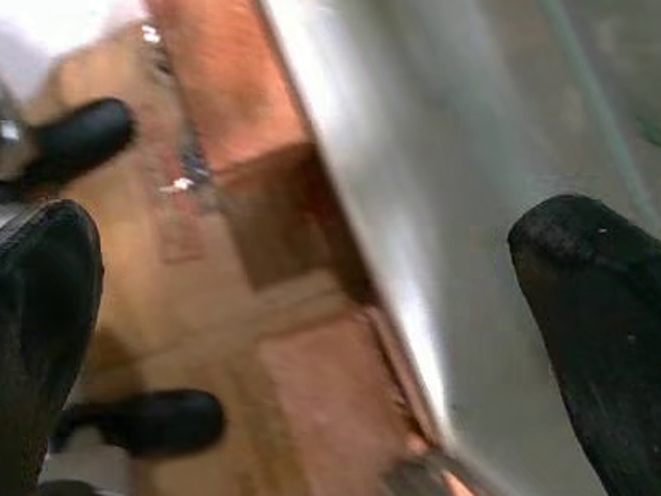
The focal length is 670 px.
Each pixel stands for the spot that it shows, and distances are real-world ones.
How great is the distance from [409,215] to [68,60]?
0.434 meters

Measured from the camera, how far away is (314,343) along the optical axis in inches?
21.58

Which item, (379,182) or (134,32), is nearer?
(379,182)

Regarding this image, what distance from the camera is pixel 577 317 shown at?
0.293 ft

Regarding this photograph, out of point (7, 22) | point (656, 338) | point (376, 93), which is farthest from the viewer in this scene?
point (7, 22)

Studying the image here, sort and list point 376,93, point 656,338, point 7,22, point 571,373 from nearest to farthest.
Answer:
point 656,338 → point 571,373 → point 376,93 → point 7,22

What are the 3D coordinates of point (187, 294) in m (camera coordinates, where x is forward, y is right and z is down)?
(0.699, -0.152, 0.049)

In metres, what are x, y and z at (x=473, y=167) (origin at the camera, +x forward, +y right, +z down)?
(0.479, 0.100, -0.057)

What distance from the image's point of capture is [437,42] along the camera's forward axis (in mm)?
437

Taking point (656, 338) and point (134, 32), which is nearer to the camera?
point (656, 338)

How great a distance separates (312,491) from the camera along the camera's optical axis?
542mm

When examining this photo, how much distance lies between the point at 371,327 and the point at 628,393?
471 mm

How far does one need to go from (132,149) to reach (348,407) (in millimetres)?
356

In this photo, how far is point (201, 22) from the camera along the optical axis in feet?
1.758

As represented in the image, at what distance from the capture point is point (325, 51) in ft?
1.624

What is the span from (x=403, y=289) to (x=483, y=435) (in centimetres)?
11.4

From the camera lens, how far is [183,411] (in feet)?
2.261

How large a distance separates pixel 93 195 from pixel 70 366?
0.646 m

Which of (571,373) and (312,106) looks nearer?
(571,373)

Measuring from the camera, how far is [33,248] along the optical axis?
76mm

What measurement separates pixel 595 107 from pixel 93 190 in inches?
21.50

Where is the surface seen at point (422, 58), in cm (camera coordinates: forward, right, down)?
(47.7, 6.5, -13.6)

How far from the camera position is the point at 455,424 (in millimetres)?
499
